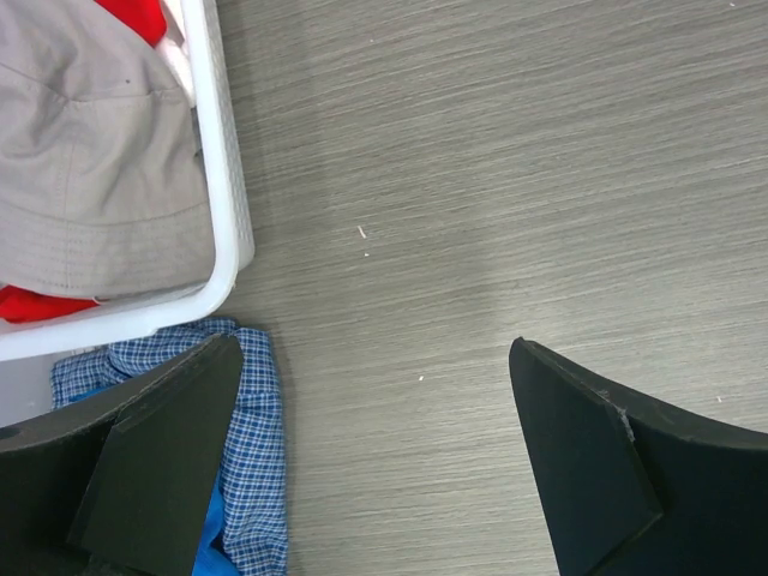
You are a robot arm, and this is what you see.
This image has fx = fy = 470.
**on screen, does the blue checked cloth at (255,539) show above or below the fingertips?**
below

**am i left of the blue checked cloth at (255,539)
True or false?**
false

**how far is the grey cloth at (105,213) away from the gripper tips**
23.9 cm

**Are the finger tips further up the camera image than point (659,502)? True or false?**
true

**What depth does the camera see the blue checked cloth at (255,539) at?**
34.8 cm

